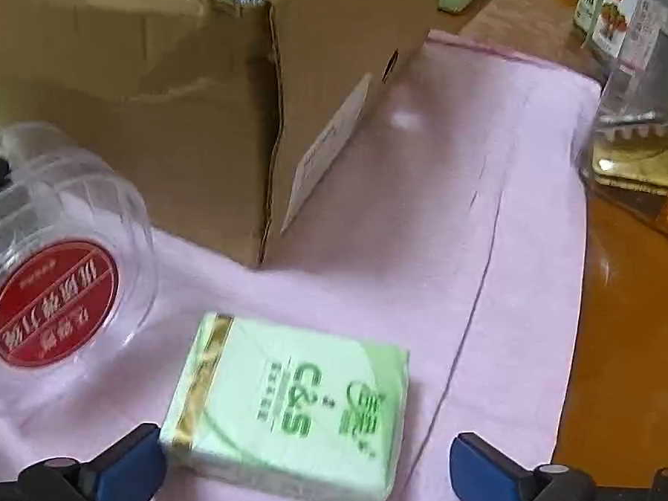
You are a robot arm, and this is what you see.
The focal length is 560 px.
1. Against the pink cloth at (440, 236), is the red label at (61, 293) nearer to or farther from the camera? Reply closer or farther. Format: JSON
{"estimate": "closer"}
2. With an aperture of 10 centimeters, is the gripper too narrow for the green tissue pack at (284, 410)? Format: JSON
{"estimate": false}
3. The red label is where the pink cloth at (440, 236) has to end up. Which way does it move, left or right? Format: JSON
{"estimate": "left"}
4. Is the green tissue pack supposed to come closer to the camera or go farther from the camera to get to the pink cloth at (440, 236)? Format: JSON
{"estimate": "farther"}
5. Which way does the brown cardboard box at (65, 1) need to move, left or right, to be horizontally centred in the photo? Format: JSON
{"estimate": "right"}
